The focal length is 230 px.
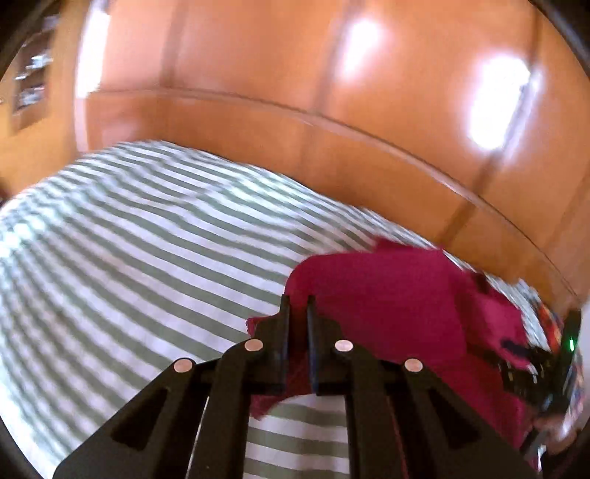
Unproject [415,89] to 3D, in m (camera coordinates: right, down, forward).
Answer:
(0.220, -0.286, 0.295)

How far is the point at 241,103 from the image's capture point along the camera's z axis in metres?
0.394

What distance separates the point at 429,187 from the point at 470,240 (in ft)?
0.621

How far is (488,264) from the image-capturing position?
453mm

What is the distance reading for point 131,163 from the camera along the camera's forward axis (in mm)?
350

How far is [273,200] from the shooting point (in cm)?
37.8

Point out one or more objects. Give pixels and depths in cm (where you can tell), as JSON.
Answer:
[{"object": "green-and-white striped bed cover", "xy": [148, 240], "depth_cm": 25.4}, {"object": "magenta garment", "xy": [387, 295]}]

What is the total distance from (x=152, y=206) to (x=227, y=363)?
31.8 cm

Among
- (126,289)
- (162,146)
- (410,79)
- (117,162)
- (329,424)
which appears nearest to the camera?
(329,424)

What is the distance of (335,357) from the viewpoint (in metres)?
0.070

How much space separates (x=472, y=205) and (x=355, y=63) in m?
0.388

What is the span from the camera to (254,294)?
0.249m

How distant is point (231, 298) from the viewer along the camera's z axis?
23.7 centimetres

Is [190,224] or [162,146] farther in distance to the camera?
[162,146]

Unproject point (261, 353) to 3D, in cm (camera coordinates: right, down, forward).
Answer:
(-1.1, 3.6, 7.1)

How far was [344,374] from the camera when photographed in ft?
0.209

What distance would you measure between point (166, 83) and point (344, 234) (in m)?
0.544

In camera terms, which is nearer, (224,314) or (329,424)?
(329,424)
